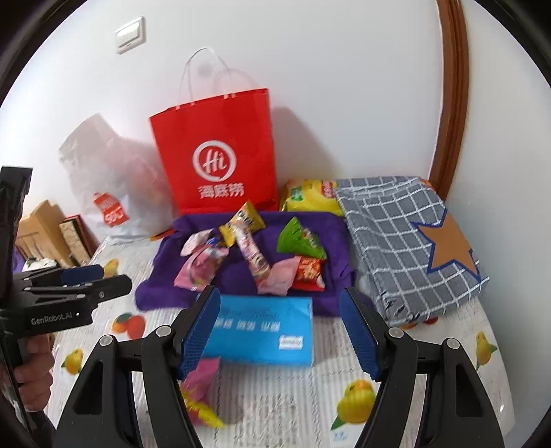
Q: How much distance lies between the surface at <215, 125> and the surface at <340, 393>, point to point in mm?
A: 448 millimeters
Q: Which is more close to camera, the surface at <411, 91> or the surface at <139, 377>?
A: The surface at <139, 377>
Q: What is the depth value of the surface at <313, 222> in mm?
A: 430 millimeters
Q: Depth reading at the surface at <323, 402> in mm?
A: 198 millimeters
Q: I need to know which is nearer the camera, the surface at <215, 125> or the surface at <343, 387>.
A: The surface at <343, 387>
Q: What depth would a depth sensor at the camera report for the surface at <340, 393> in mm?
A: 205 millimeters
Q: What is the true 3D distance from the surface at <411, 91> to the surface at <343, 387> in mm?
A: 620 millimeters
